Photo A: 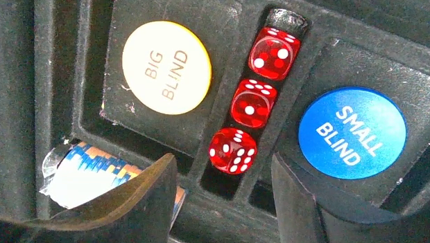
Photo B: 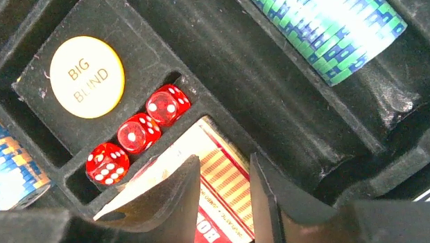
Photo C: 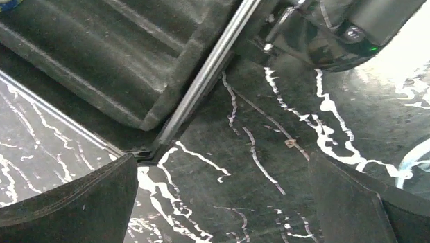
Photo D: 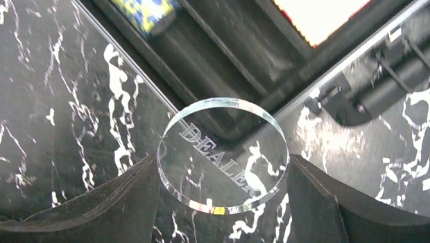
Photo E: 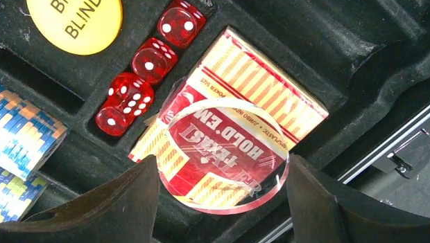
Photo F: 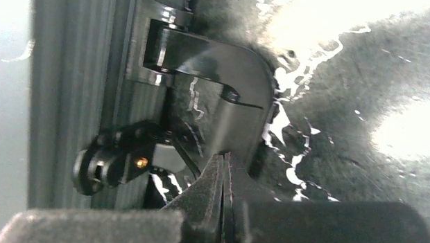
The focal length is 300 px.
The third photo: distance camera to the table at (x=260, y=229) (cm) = 22
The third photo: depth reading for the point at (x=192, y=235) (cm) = 24
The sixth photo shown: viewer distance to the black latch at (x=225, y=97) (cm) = 14
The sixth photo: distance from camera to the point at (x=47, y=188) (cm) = 12
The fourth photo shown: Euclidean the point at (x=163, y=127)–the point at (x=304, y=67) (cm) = 15
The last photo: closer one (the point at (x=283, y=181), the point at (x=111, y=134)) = point at (x=111, y=134)
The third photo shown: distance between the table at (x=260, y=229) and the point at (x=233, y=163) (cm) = 6
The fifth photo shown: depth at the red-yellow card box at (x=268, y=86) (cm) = 14
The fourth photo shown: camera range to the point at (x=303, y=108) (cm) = 27
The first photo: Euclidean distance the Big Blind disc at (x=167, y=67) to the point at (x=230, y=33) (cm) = 4
